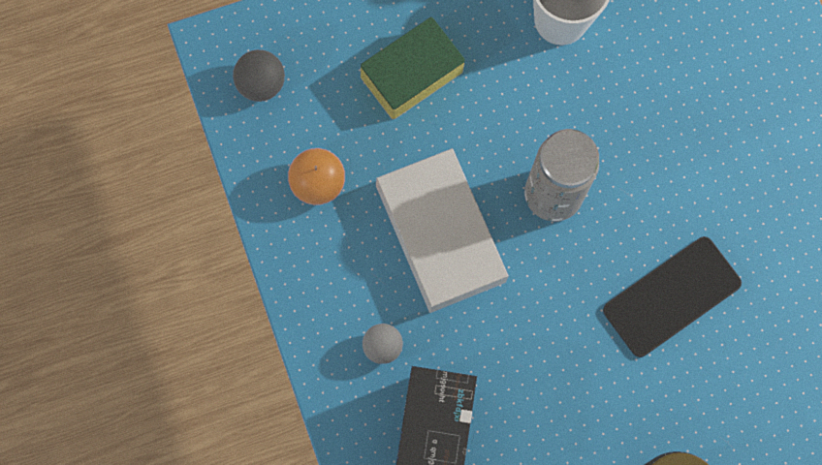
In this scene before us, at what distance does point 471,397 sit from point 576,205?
0.789 feet

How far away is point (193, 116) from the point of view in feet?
9.340

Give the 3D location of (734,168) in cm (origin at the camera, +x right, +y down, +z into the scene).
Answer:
(35.9, -7.2, 187.6)

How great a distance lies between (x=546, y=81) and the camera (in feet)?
6.211

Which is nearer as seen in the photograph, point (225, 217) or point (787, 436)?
point (787, 436)

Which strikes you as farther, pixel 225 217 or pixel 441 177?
pixel 225 217

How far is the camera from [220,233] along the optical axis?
2800 millimetres

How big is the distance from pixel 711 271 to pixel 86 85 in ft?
4.501

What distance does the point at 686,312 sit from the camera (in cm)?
182.7

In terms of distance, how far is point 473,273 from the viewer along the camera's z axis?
1.801 metres

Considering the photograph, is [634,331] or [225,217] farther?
[225,217]

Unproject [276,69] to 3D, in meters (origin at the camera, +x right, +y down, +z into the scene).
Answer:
(-0.146, -0.177, 1.836)

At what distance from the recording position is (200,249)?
2.792 m

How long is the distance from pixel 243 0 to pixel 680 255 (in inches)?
22.25

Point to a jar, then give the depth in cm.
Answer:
(561, 174), 171.4 cm

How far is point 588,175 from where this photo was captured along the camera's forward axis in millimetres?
1715

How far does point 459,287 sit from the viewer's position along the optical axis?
1797mm

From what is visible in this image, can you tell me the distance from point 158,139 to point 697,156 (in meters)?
1.213

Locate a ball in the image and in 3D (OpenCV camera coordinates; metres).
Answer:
(259, 76), at (-0.164, -0.169, 1.826)
